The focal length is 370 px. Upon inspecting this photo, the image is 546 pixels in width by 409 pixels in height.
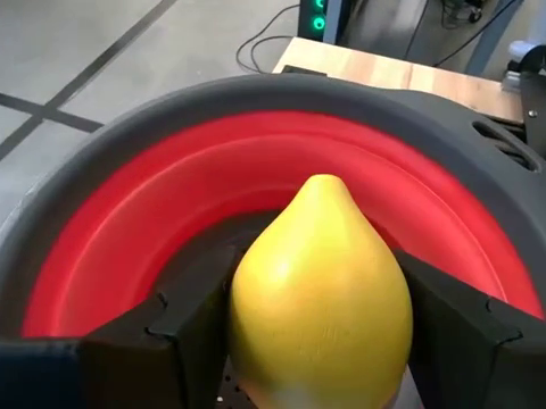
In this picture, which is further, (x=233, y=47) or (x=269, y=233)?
(x=233, y=47)

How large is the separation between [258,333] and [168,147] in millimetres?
107

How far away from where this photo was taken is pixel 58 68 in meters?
1.899

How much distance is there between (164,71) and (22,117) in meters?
0.687

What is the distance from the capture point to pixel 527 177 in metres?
0.145

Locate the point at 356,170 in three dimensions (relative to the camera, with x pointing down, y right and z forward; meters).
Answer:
(-0.016, 0.039, 0.173)

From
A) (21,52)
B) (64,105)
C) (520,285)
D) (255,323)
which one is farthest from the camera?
(21,52)

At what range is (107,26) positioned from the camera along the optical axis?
84.70 inches

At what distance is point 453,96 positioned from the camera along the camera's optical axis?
1.673ft

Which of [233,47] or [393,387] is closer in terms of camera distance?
[393,387]

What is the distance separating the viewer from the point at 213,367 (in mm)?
84

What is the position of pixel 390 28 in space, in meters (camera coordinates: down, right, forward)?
(-1.030, 0.691, 2.144)

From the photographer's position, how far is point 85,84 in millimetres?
1829

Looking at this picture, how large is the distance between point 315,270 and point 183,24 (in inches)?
95.53

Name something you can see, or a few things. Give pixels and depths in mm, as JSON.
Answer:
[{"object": "yellow lemon", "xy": [320, 298], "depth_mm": 71}]

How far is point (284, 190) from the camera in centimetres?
18.1

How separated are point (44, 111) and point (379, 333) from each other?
2.000 m

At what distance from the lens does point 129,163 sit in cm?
15.1
